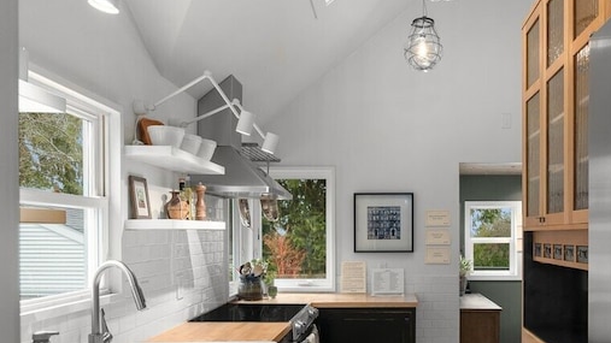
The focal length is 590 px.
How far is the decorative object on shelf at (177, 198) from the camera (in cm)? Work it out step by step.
Endpoints: (182, 181), (182, 220)
Real size ≈ 20.2 cm
Apparent size = 220 - 181 = 39 px
Distance = focal length · real size / apparent size = 590 · 20.2 / 39 = 305.6 cm
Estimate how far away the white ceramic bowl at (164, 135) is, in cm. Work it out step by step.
Endpoints: (147, 133), (184, 137)
Real size ≈ 16.6 cm
Apparent size = √((184 - 147)² + (137 - 133)²) = 37 px
Distance = focal length · real size / apparent size = 590 · 16.6 / 37 = 264.7 cm
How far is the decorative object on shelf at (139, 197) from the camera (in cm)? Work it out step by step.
Endpoints: (137, 176), (140, 219)
Real size ≈ 19.9 cm
Apparent size = √((140 - 137)² + (219 - 176)²) = 43 px
Distance = focal length · real size / apparent size = 590 · 19.9 / 43 = 273.0 cm
